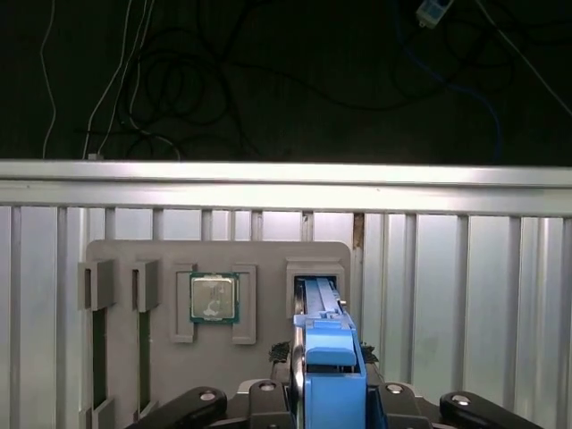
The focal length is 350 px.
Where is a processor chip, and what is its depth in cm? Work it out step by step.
Position in the image: (213, 290)
Endpoints: (214, 273), (214, 322)
Span in the image = 322 - 273 = 49 px
True span ~ 3.6 cm
Depth = focal length * true span / span in the image = 350 * 3.6 / 49 = 25.7 cm
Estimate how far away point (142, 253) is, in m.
0.27
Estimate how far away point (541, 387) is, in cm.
27.0
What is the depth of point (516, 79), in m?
1.06
